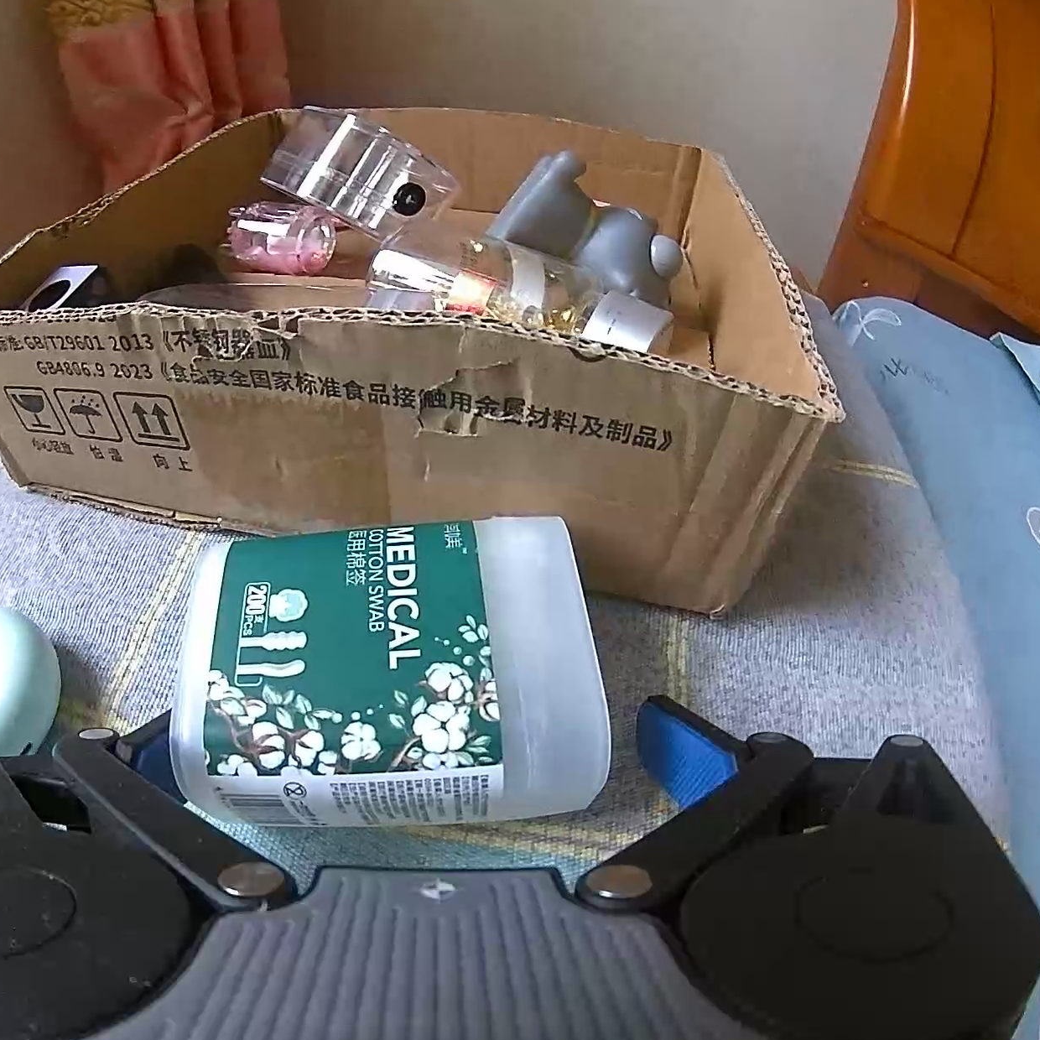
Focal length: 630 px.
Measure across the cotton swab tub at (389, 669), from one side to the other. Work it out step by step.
Physical size ≈ 5.6 cm
Edges: (375, 529), (396, 826)
Apparent size = √((396 - 375)² + (826 - 529)²) = 298 px
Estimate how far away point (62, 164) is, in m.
0.524
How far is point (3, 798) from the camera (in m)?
0.065
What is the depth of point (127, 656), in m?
0.160
